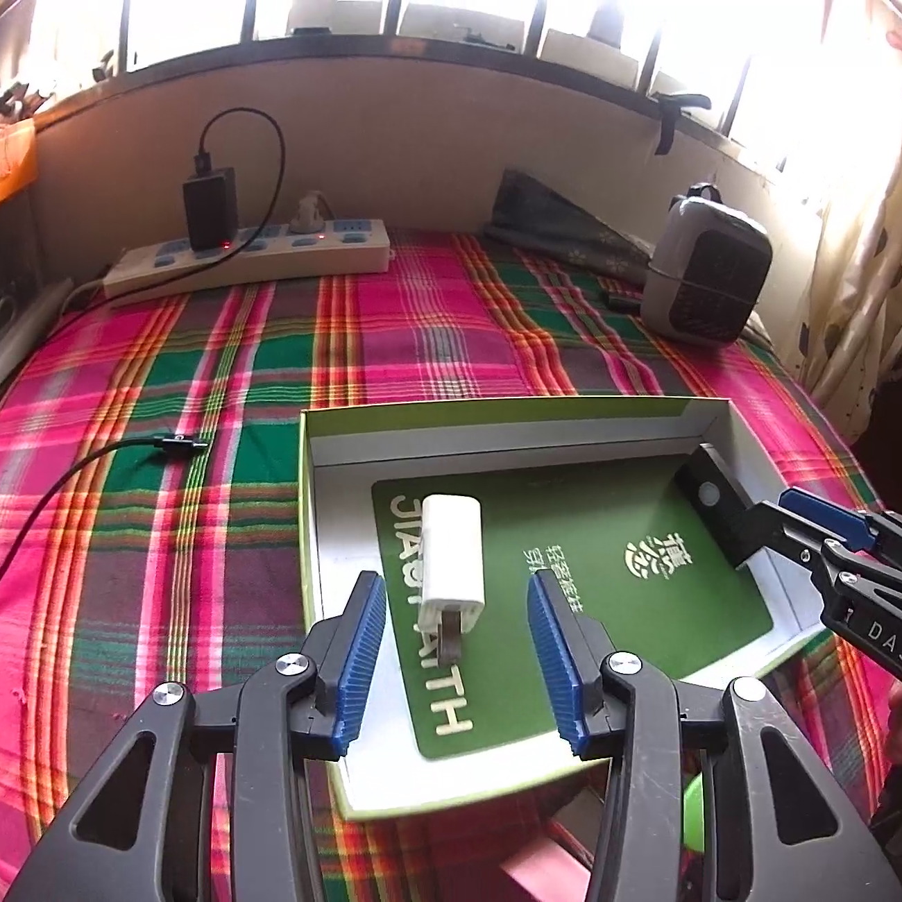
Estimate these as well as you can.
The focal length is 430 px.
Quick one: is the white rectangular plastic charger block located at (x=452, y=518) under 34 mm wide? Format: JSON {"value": true}
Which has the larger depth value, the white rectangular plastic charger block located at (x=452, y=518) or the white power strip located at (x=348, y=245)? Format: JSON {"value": "white power strip"}
